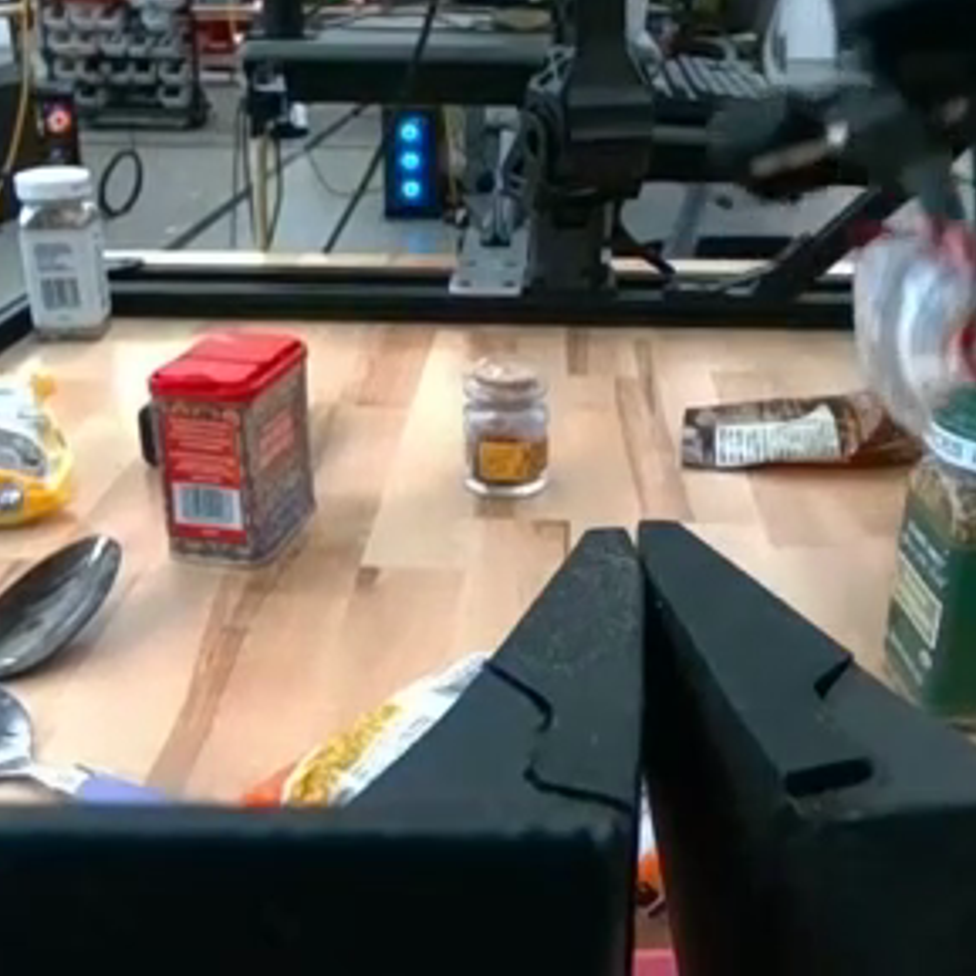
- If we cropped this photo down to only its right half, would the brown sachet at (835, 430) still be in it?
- Yes.
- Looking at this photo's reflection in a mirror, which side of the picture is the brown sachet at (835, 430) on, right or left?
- Left.
